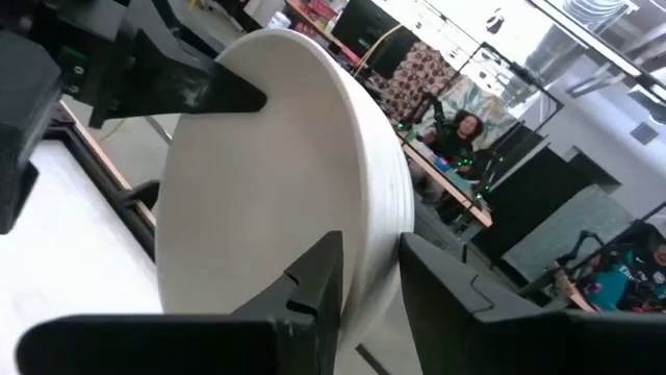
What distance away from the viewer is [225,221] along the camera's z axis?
7.63 inches

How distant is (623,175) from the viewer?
3.249 m

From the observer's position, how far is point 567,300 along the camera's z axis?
2.765 meters

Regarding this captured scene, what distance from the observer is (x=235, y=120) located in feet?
0.632

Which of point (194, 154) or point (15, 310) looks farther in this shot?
point (15, 310)

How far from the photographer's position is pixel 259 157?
193 mm

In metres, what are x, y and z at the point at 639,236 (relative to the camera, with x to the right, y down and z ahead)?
(2.641, 0.414, 2.906)

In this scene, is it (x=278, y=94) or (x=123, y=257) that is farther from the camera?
(x=123, y=257)

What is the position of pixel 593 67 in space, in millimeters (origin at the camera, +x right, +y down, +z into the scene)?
(2492, -1185, 3230)

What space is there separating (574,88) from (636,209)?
4.305 ft

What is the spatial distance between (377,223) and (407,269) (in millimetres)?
15

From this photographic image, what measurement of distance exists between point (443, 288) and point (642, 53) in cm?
427.0

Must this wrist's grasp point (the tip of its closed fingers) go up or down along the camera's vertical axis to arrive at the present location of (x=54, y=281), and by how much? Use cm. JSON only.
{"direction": "down", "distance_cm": 7.4}

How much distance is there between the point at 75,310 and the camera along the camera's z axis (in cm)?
32.7

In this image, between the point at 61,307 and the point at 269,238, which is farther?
the point at 61,307

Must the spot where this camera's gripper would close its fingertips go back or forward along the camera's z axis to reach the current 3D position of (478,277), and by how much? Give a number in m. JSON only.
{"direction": "back", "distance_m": 0.036}

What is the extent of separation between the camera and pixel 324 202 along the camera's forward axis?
16.9 centimetres

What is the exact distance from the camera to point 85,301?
340 millimetres

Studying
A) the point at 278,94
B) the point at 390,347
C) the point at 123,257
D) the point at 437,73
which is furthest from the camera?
the point at 437,73

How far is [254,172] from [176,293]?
75 mm

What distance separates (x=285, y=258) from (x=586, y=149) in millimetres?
4076

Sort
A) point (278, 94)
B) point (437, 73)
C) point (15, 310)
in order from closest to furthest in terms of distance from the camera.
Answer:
point (278, 94) → point (15, 310) → point (437, 73)

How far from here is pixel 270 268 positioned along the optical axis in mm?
178

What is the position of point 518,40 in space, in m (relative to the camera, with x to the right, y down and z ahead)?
(1.803, -1.478, 3.305)

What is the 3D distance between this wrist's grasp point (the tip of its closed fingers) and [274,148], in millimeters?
101

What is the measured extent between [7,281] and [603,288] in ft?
12.106

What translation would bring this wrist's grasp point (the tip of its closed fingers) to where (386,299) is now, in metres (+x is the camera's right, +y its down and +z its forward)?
(0.006, 0.018, 0.002)
